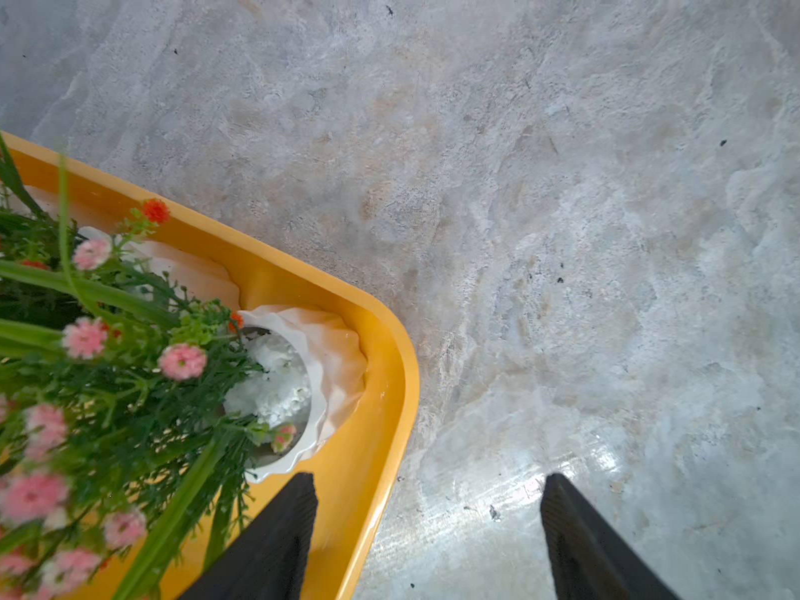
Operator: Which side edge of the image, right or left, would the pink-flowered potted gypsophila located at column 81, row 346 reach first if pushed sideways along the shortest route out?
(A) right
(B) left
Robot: B
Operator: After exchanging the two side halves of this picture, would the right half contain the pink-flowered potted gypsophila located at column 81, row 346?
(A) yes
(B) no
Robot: A
